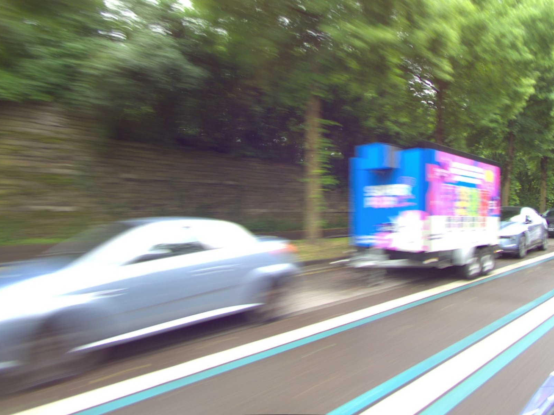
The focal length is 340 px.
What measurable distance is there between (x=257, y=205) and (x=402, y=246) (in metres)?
9.03

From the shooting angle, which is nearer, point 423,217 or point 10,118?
point 423,217

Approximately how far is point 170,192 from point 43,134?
4157mm

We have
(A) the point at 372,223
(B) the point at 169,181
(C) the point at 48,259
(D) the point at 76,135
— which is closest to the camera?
(C) the point at 48,259

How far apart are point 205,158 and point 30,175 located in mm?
5671

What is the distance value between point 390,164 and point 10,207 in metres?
10.2

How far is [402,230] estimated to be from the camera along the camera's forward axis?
676 cm

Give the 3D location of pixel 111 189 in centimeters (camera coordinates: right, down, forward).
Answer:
(-545, -59, 1151)

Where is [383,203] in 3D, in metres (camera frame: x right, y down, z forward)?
(2.23, -0.08, 7.13)

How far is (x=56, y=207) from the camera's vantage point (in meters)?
10.5

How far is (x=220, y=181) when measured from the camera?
14007 mm

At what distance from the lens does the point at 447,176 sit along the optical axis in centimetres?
678

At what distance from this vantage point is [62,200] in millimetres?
10610

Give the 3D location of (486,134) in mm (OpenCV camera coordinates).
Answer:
(12321, -4123, 19802)

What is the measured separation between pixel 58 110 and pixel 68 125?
0.52 m

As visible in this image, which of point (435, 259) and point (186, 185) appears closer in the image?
point (435, 259)

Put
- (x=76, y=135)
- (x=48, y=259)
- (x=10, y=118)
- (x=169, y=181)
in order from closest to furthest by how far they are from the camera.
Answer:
(x=48, y=259), (x=10, y=118), (x=76, y=135), (x=169, y=181)

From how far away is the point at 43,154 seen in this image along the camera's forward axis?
10.5 metres

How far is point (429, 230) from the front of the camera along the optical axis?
647 cm

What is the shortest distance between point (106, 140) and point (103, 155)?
533 millimetres

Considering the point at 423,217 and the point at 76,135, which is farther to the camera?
the point at 76,135

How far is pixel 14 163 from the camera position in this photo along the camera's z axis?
1000 centimetres

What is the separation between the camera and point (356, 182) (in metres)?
7.70
